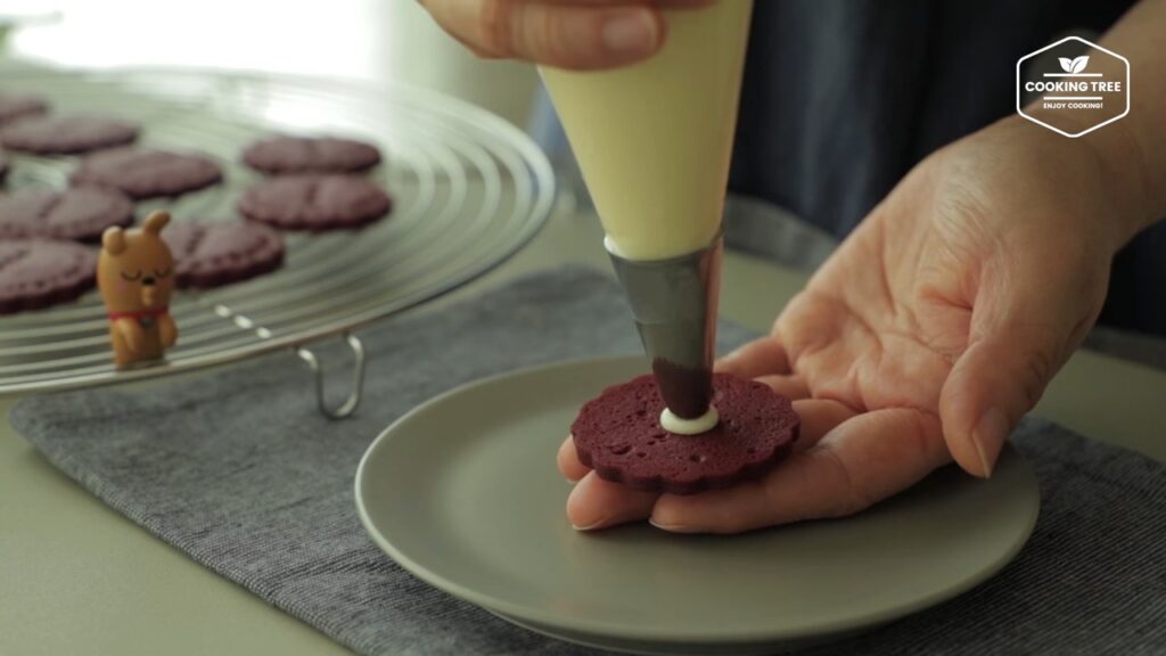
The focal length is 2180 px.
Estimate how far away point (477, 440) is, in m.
0.69
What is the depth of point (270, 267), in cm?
85.5
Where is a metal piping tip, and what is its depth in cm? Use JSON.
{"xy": [676, 322], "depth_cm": 60.2}
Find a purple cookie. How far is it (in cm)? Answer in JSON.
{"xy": [683, 458], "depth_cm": 62.0}
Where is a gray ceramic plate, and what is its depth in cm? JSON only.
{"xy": [649, 576], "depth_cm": 59.7}
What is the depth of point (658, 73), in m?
0.55
